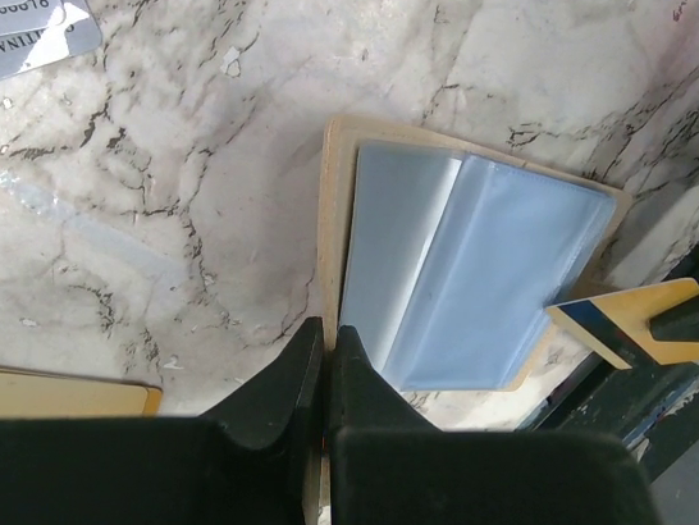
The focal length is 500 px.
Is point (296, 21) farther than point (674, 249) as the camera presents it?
No

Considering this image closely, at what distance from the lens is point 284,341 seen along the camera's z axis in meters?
0.185

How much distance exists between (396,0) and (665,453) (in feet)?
1.080

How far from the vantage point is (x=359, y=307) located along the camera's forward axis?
17.4 centimetres

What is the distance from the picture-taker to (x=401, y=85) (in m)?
0.156

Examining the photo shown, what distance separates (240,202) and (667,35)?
16.2cm

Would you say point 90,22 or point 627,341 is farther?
point 627,341

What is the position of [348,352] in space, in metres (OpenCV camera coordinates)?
(0.000, 0.021, 0.114)

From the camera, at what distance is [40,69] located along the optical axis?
0.124 meters

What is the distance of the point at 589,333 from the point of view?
0.705ft

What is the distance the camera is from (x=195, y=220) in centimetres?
15.4

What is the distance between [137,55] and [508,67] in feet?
0.371

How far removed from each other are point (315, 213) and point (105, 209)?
6.3 cm

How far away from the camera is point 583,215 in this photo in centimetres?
18.7

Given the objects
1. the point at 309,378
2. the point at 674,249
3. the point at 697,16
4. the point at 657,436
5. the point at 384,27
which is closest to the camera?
the point at 309,378

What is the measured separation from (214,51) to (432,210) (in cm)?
8.4

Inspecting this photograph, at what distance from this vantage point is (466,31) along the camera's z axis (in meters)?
0.155

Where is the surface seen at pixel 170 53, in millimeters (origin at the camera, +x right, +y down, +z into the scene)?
(-47, -55, 131)

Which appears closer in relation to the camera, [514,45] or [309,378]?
[309,378]

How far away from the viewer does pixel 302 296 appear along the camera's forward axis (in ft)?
0.588

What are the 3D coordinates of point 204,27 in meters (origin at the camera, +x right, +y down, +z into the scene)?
(-0.038, -0.061, 0.131)

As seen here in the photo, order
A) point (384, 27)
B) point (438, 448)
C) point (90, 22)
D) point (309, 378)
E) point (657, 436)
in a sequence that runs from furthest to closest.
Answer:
point (657, 436), point (384, 27), point (90, 22), point (309, 378), point (438, 448)

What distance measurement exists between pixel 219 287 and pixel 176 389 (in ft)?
0.145
